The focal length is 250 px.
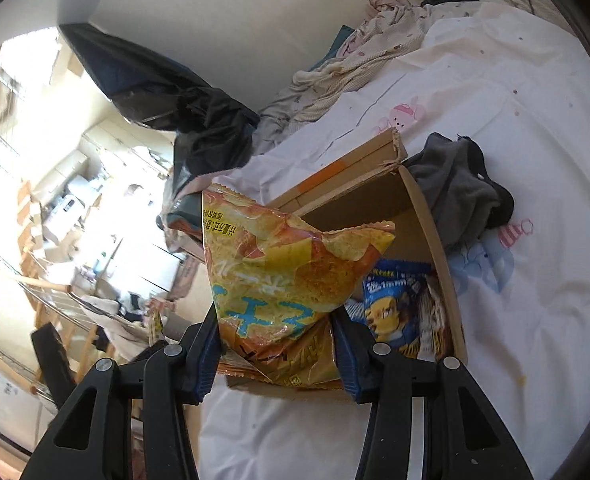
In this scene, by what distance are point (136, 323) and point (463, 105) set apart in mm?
2483

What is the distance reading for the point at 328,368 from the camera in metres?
0.092

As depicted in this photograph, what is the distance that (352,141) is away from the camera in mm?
543

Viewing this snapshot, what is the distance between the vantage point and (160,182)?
2.928m

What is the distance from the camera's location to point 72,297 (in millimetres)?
965

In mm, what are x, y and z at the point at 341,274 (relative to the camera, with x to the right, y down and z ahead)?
(17, 12, 87)

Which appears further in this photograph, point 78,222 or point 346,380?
point 78,222

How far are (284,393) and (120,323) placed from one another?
56.83 inches

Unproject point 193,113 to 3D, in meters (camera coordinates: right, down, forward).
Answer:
(-0.439, -0.559, 0.907)

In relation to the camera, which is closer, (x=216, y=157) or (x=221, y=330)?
(x=221, y=330)

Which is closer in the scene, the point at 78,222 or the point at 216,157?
the point at 216,157

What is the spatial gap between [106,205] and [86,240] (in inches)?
19.61

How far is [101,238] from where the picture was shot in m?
2.133

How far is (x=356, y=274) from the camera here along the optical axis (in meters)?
0.087

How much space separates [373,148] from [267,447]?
47.6 cm

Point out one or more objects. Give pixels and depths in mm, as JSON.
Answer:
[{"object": "blue packet", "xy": [394, 306], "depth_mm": 195}, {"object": "grey garment", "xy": [462, 191], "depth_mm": 225}]

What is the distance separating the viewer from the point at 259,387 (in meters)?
0.261

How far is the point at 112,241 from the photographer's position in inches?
87.95
